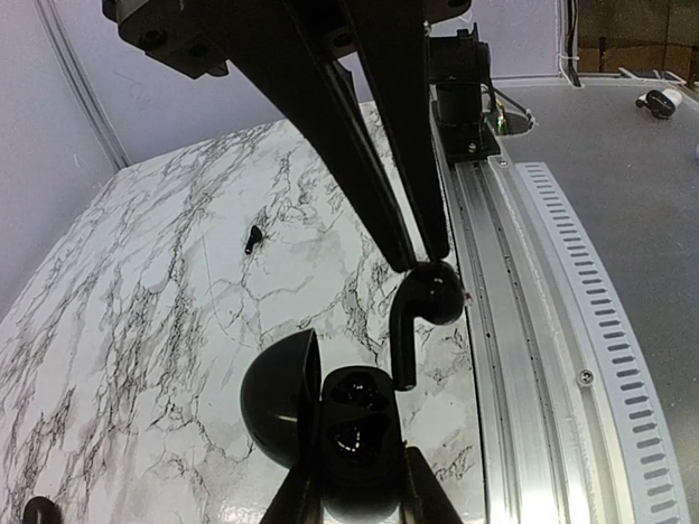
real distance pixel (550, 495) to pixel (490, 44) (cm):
69
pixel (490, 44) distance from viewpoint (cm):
58
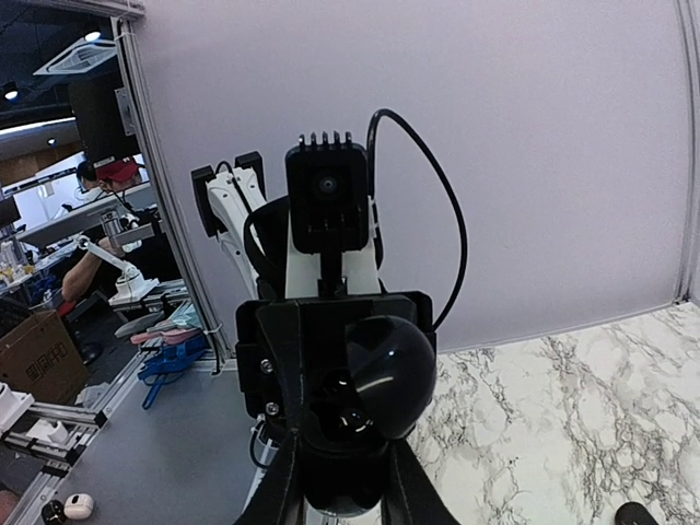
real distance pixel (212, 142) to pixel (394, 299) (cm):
55
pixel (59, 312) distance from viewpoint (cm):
225
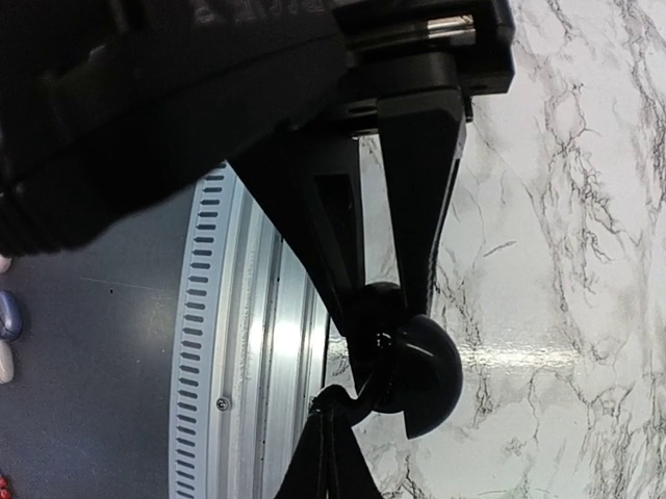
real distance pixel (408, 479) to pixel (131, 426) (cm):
24
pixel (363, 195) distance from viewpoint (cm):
27
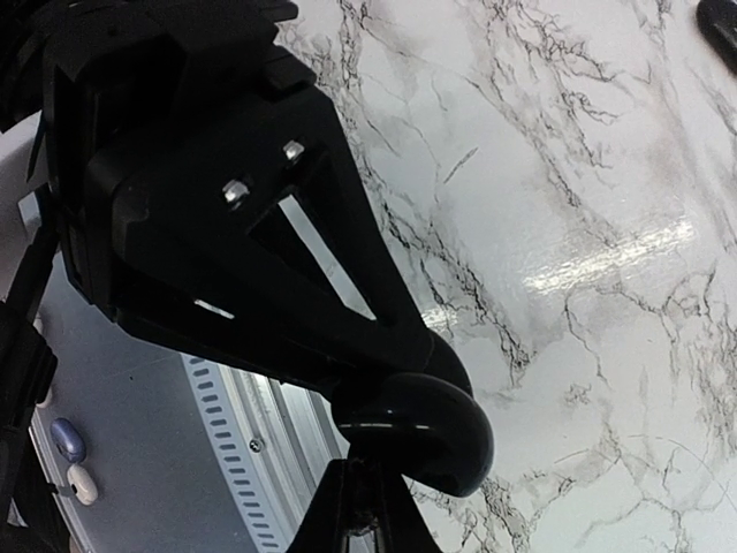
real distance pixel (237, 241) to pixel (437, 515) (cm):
24
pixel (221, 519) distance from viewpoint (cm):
30
